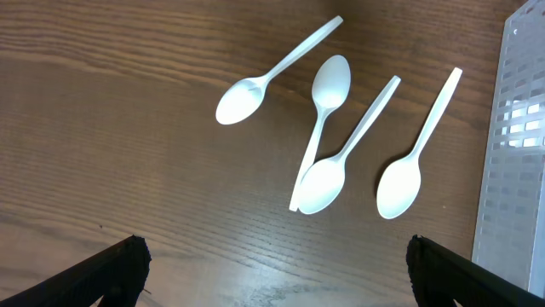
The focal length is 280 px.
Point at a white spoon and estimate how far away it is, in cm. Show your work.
Location: (322, 182)
Edges: (302, 212), (398, 77)
Size in pixels = sqrt((398 - 302)^2 + (212 - 77)^2) = 166 px
Real size: about 17.0 cm
Depth = focal length * real size / size in pixels = 280 * 17.0 / 166 = 28.7 cm
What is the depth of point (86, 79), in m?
0.319
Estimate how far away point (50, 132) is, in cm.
32.1
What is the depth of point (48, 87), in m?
0.323
